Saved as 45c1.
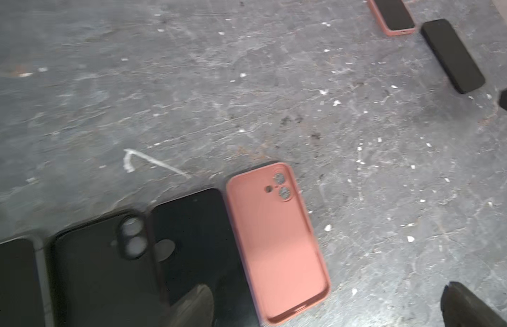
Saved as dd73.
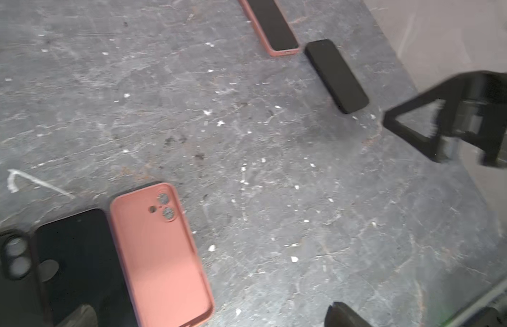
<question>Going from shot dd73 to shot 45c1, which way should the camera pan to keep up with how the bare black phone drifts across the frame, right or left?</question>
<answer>right</answer>
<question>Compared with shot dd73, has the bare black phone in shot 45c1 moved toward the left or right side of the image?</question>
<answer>right</answer>
